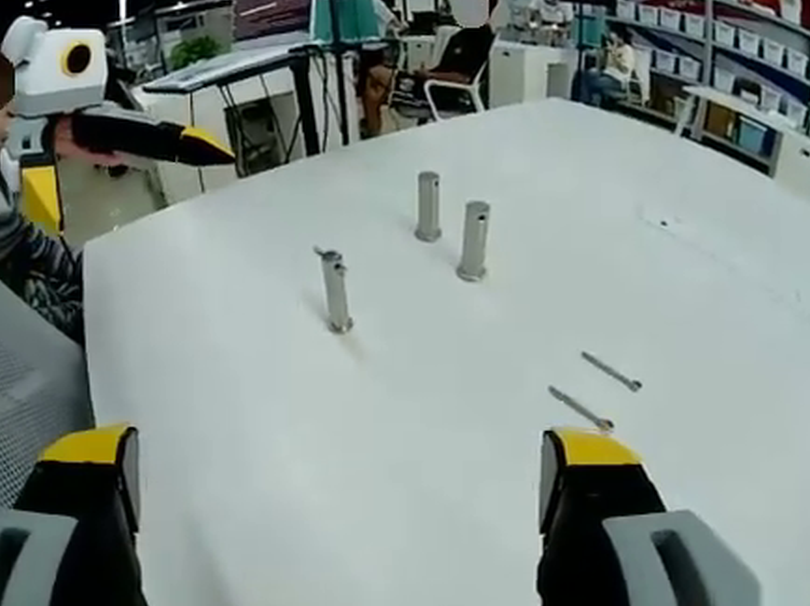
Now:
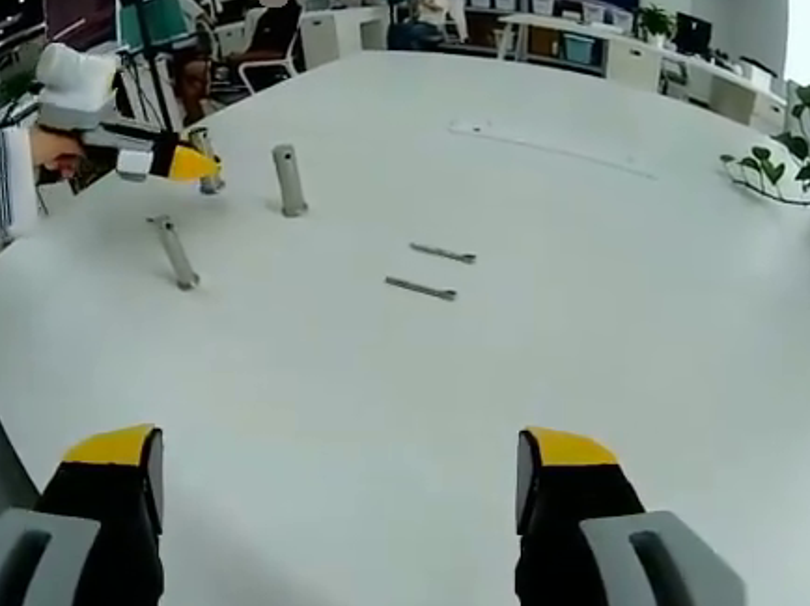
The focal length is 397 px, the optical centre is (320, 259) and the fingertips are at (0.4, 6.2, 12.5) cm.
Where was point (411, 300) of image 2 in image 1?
[569, 418]
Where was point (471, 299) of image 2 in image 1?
[624, 433]
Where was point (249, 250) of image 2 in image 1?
[415, 307]
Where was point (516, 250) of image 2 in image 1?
[681, 386]
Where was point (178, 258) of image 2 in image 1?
[336, 297]
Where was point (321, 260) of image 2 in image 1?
[490, 344]
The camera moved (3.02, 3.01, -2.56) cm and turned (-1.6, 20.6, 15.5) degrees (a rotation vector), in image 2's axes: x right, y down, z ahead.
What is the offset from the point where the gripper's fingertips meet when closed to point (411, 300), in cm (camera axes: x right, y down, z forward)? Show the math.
Same point in image 1: (569, 418)
Lens distortion: too large to triangulate
Depth by eye ≈ 26.2 cm
Right of the camera = (x − centre x) × depth / focal length = (411 − 320) × 26.2 / 397 = 6.0 cm
Down from the camera = (y − centre y) × depth / focal length = (300 − 259) × 26.2 / 397 = 2.7 cm
Offset = (right, down, depth) − fingertips = (6.0, 2.7, 26.2) − (0.4, 6.2, 12.5) = (5.6, -3.5, 13.7) cm
Between the fingers? no
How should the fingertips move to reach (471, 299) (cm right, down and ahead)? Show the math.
Same point in image 1: (624, 433)
Lens distortion: too large to triangulate
Depth by eye ≈ 25.5 cm
Right of the camera ≈ 10.2 cm
Down from the camera ≈ 2.7 cm
Offset = (right, down, depth) − fingertips = (10.2, 2.7, 25.5) − (0.4, 6.2, 12.5) = (9.8, -3.5, 13.0) cm
Between the fingers? no
